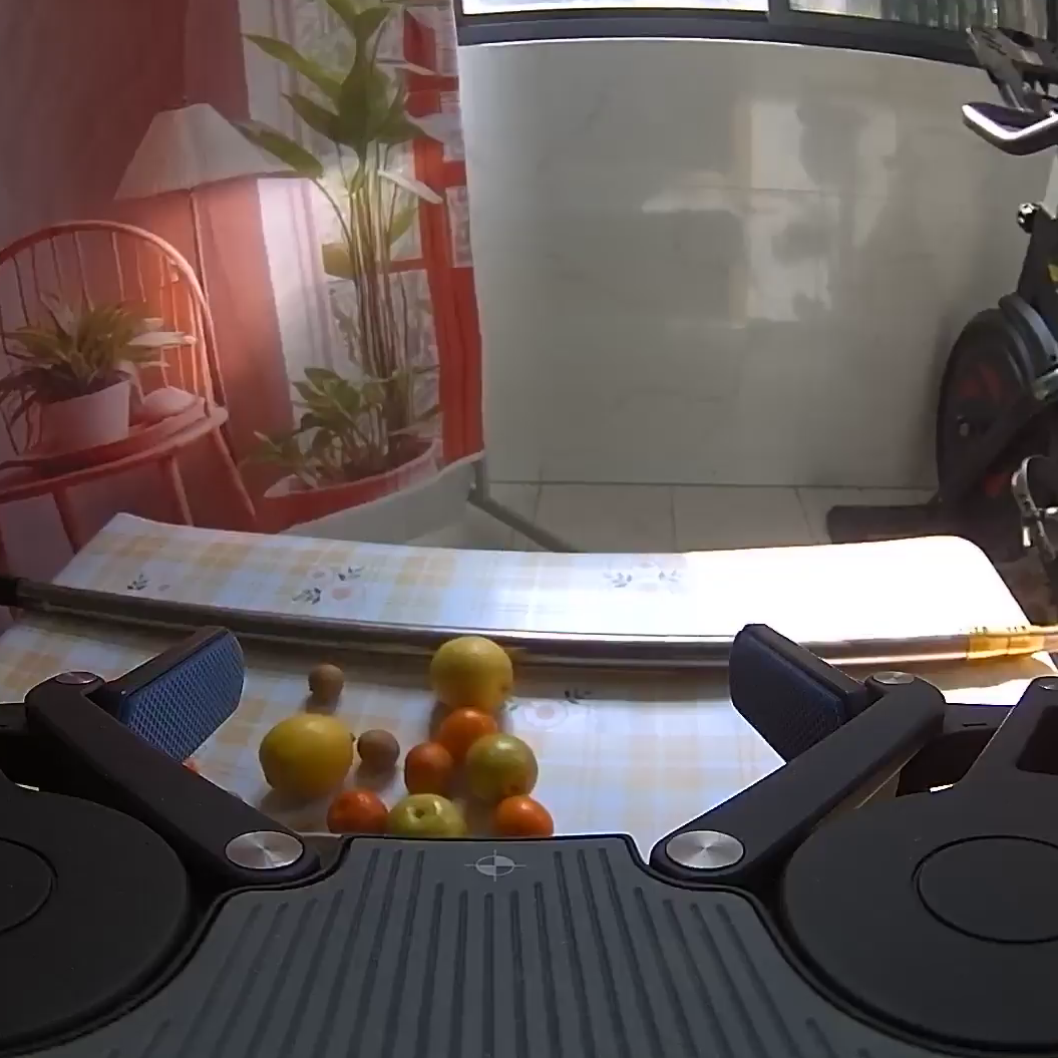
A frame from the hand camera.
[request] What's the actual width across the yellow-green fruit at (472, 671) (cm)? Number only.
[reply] 5.8
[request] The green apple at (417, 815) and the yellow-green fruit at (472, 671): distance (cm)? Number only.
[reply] 12.0
